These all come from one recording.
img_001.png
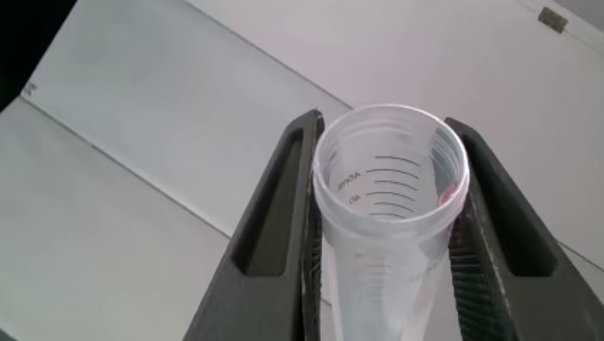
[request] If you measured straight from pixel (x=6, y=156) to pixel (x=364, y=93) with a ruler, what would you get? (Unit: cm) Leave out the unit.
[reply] 95.4
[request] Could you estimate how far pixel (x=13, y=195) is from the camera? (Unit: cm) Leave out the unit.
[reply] 124.9
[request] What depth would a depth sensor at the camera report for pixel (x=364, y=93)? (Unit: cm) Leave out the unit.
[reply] 100.9
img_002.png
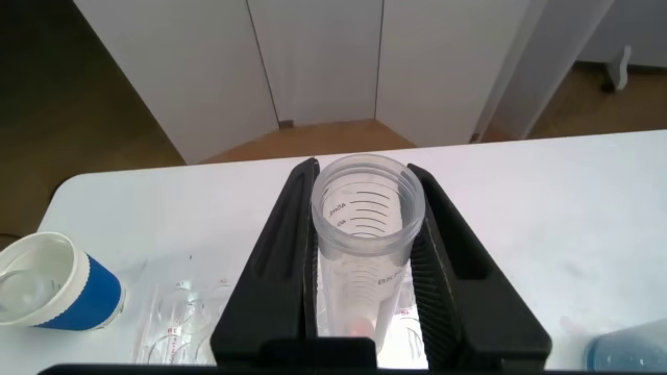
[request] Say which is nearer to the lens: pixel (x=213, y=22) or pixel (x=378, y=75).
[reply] pixel (x=213, y=22)
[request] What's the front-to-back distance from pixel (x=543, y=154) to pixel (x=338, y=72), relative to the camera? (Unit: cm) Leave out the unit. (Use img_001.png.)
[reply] 14.8
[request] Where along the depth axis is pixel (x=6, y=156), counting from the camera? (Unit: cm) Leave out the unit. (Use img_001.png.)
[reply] 126.2
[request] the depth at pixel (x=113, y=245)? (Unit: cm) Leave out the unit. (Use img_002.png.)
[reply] 37.9
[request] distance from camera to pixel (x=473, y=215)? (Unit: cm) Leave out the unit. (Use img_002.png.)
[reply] 37.1
